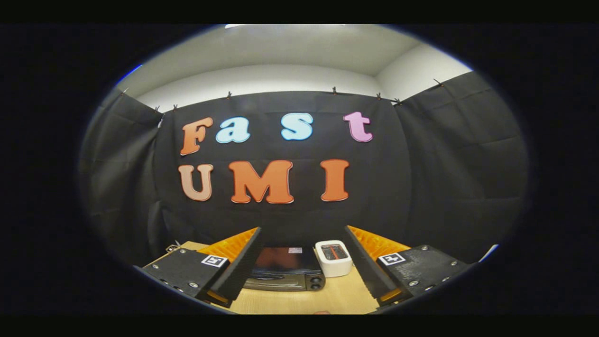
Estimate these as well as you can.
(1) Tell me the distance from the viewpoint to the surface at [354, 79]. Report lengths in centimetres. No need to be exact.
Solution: Its depth is about 165 centimetres.
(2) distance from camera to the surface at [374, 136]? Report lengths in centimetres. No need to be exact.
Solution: Looks like 96 centimetres.
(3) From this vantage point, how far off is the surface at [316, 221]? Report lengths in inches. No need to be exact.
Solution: 34 inches from the camera.
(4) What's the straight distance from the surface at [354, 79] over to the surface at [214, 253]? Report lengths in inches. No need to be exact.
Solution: 89 inches or so.
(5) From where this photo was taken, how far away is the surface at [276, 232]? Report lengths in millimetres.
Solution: 857 millimetres or so.
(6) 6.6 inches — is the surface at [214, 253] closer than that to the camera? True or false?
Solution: true
